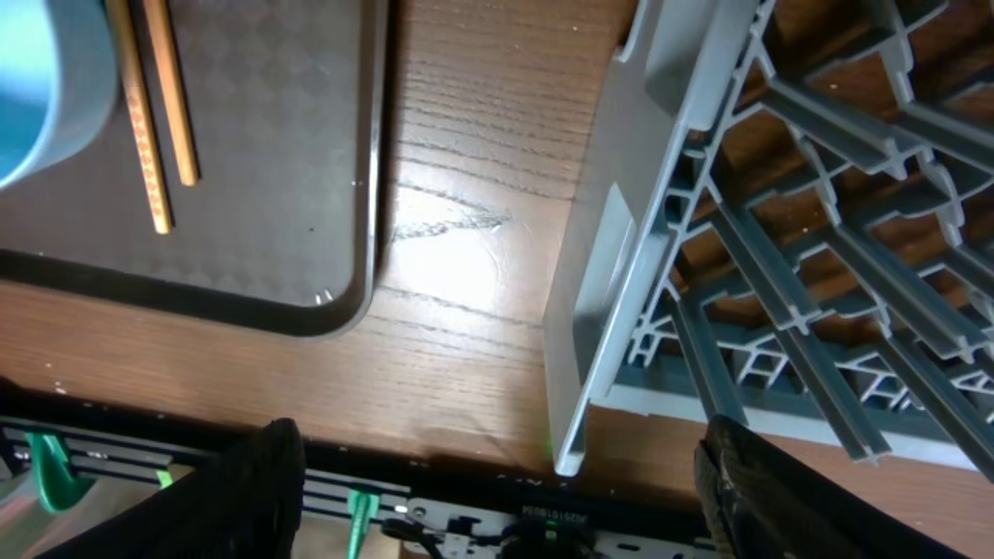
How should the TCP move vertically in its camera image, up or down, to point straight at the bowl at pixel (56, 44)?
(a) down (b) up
(b)
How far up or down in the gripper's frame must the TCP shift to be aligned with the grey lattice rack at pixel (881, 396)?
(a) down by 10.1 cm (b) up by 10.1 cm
(a)
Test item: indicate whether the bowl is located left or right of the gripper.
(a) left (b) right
(a)
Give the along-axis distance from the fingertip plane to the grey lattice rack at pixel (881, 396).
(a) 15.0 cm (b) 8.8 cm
(a)
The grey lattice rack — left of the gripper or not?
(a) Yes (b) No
(b)
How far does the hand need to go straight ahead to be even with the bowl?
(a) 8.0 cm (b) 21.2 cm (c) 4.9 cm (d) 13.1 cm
(d)
